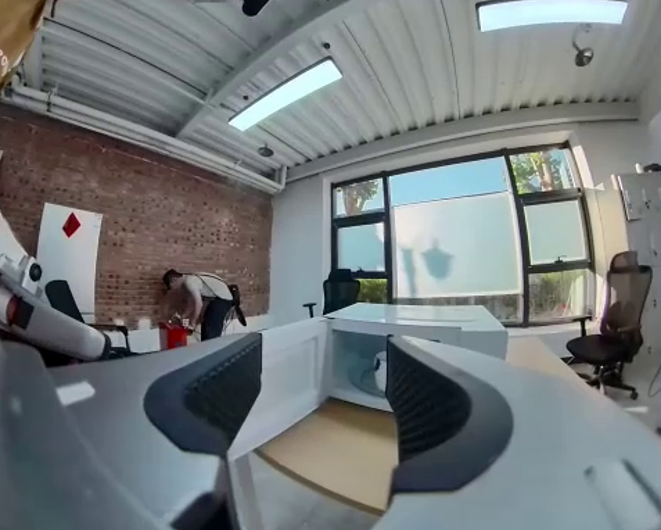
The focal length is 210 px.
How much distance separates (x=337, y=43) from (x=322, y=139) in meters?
1.410

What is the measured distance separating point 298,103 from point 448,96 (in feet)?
5.238

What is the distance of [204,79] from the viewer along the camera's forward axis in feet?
4.342

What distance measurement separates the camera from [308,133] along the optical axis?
237.2 cm

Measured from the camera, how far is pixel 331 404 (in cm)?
54.3

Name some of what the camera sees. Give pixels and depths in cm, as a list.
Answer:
- cup (380, 371): 52.6 cm

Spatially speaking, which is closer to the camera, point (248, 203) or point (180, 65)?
point (180, 65)

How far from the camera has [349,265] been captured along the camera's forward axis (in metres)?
3.149

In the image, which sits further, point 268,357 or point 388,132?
point 388,132

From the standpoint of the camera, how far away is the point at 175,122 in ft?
5.970

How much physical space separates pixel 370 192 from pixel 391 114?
3.849 ft

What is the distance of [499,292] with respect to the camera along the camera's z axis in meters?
2.084

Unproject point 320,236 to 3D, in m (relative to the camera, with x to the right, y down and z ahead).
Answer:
(-0.142, -0.415, 3.050)

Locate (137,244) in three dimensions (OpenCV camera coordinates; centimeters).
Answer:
(-219.1, -16.3, 187.6)

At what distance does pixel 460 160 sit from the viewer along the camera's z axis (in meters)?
2.264

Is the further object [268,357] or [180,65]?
[180,65]

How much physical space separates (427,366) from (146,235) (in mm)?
2888

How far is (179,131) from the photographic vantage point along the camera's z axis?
183.9 centimetres
